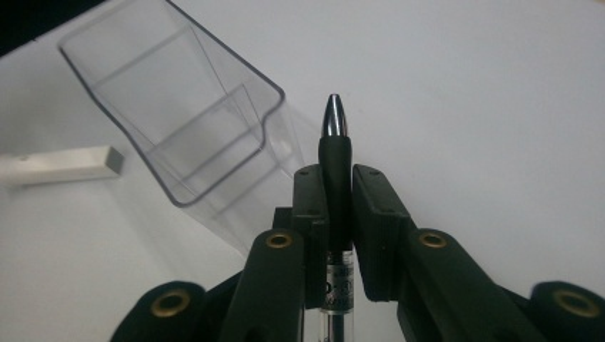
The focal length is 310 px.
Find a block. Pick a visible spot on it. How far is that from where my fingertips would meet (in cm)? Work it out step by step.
Where the fingertips would meet: at (326, 194), depth ~ 11.2 cm
Block: at (62, 166), depth ~ 23.0 cm
Ahead = object depth - fingertip depth = 23.0 - 11.2 = 11.8 cm
Right of the fingertips ~ -18.9 cm
Down from the fingertips ~ -1.3 cm
Total distance = sqrt(ahead**2 + right**2 + down**2) = sqrt(11.8**2 + (-18.9)**2 + (-1.3)**2) = 22.3 cm
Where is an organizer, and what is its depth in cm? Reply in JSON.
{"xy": [179, 107], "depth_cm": 25.4}
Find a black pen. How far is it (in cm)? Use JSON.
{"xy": [336, 153], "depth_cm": 10.5}
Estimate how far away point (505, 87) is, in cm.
22.7
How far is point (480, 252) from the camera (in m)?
0.18
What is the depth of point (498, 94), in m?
0.23
